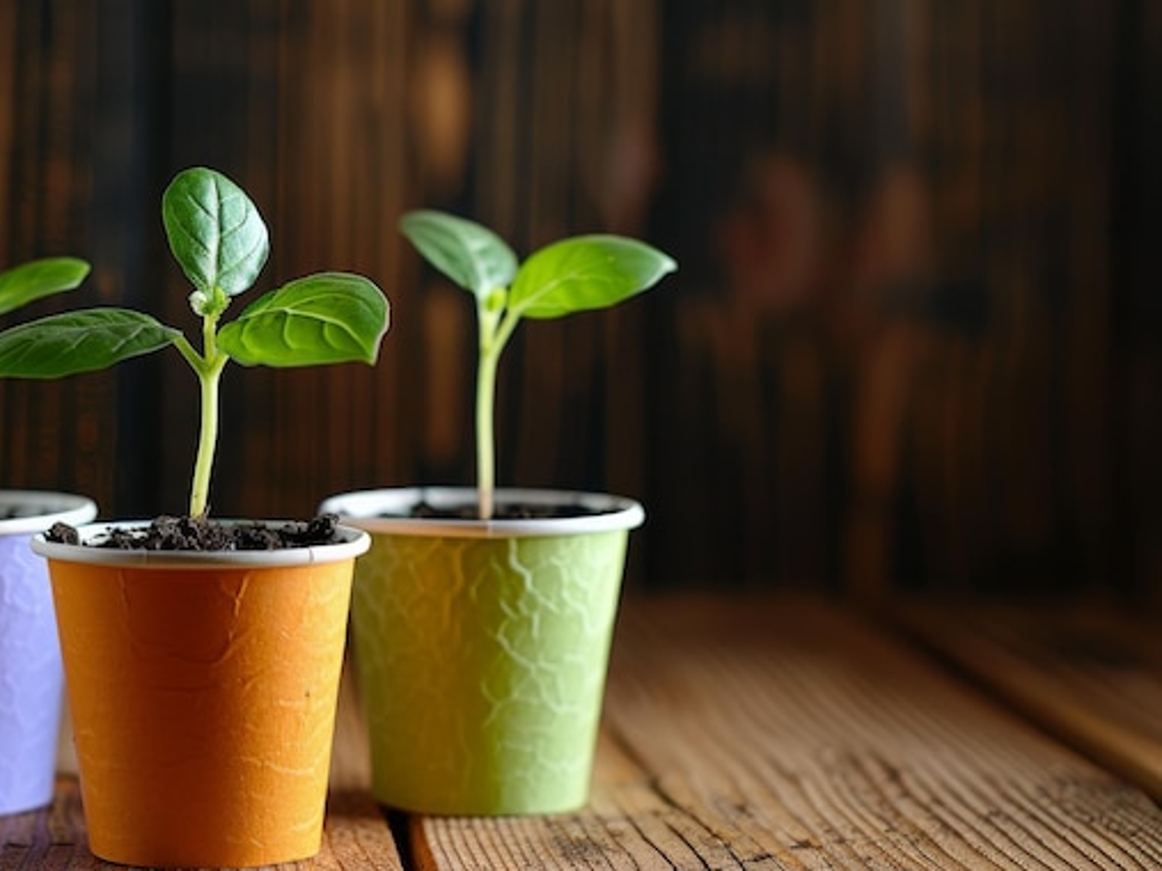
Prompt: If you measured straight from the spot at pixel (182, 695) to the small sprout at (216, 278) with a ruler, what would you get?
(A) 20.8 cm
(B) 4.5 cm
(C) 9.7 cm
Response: C

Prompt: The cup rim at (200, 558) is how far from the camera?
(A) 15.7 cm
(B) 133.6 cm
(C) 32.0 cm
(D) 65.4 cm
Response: D

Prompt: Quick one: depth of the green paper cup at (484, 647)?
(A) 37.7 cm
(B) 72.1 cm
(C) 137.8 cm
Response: B

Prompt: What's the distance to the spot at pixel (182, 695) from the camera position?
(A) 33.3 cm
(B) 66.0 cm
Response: B

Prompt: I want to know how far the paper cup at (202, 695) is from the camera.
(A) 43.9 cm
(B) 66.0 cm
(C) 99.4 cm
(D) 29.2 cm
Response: B

